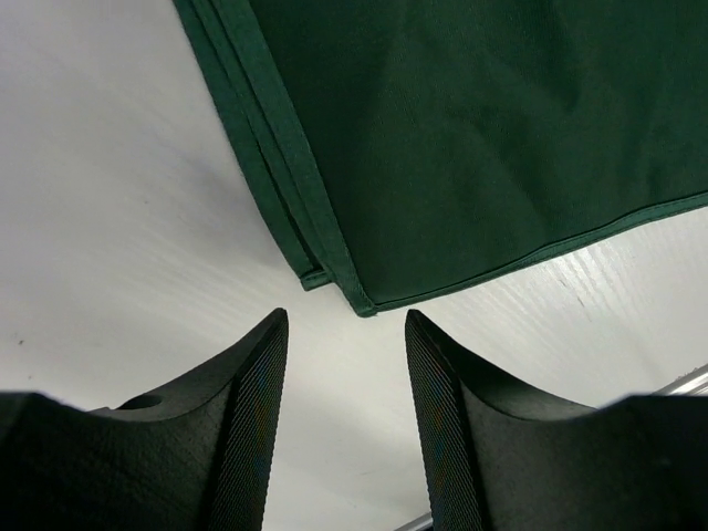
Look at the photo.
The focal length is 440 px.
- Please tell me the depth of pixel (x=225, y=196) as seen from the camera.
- It's 144 mm away.
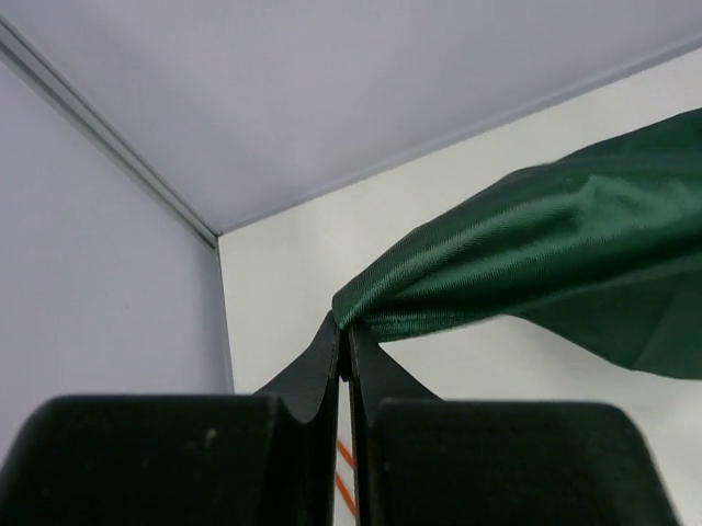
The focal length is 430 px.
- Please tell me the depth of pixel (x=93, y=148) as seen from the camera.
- It's 593 mm away.
